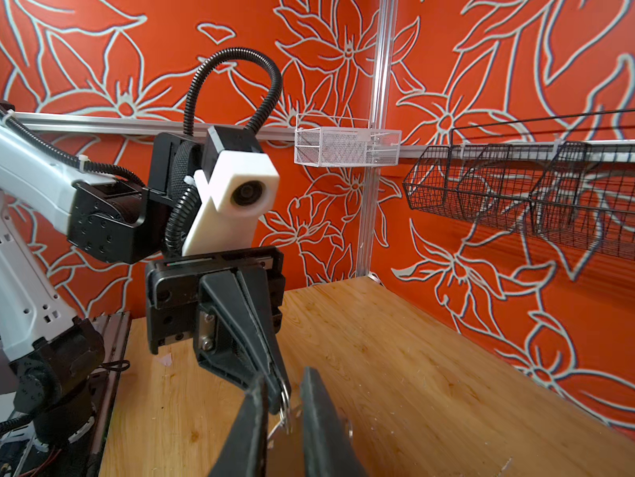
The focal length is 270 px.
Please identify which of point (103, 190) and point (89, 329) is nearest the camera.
point (103, 190)
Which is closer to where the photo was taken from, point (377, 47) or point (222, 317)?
point (222, 317)
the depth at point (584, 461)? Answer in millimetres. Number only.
425
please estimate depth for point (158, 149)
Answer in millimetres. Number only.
225
